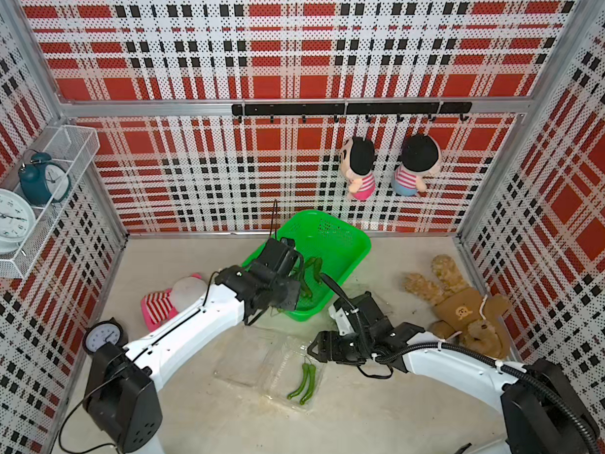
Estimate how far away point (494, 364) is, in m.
0.487
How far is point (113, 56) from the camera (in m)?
0.837
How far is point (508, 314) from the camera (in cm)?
105.4
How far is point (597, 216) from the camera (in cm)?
75.8
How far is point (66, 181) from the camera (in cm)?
79.0
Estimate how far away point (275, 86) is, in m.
0.888
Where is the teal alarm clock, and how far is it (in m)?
(42, 180), 0.723 m
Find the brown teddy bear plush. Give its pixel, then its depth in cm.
(470, 318), 93.3 cm
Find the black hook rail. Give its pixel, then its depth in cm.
(336, 111), 90.4 cm
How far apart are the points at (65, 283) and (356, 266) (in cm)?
80.5
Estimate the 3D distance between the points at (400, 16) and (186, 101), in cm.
53.2
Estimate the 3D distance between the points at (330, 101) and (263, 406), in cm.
77.5
